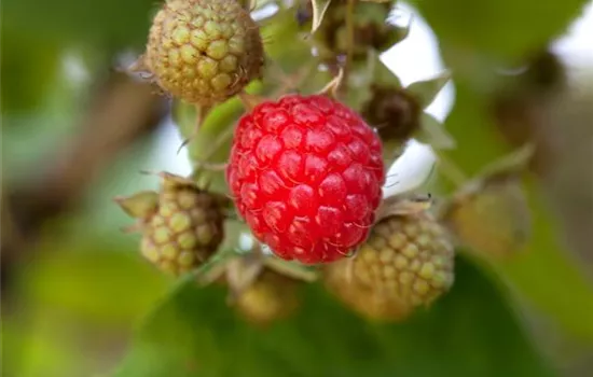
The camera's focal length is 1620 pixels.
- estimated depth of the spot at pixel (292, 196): 18.8 centimeters
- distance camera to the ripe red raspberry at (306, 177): 18.9 centimeters
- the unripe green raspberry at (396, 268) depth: 20.2 centimeters
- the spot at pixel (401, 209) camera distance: 20.2 centimeters
